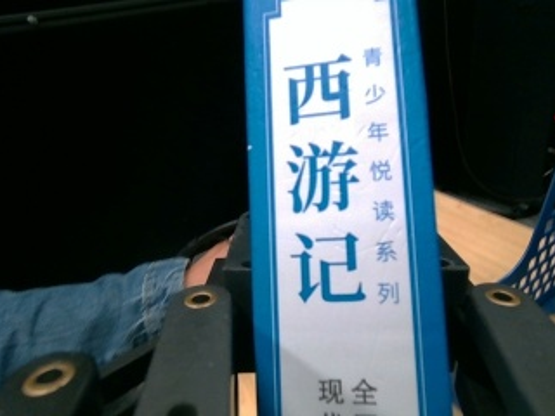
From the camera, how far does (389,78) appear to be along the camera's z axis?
0.067 metres

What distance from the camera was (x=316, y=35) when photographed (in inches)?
2.77

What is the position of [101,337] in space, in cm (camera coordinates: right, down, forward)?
(-16.4, 12.0, 35.8)

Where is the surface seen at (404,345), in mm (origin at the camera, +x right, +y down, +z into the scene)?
(22, 24, 63)

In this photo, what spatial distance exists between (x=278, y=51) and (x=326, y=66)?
1.0cm

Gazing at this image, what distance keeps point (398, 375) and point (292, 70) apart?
0.058 metres

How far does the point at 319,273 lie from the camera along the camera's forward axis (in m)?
0.069

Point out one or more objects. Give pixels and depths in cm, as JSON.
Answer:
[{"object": "denim sleeve", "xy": [33, 319], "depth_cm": 36.4}, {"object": "white spine label", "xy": [337, 200], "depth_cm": 6.8}]

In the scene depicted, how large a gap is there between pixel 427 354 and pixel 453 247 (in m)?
0.535

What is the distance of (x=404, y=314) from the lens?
0.210 feet

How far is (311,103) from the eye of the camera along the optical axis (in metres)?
0.070

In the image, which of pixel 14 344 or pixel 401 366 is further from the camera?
pixel 14 344

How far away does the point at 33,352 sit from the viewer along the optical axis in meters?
0.350

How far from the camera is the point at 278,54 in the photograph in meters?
0.072

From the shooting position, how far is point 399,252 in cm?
6.5

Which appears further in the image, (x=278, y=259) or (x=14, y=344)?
(x=14, y=344)

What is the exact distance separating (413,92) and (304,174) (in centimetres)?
2.4

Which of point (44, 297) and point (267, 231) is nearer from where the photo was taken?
point (267, 231)
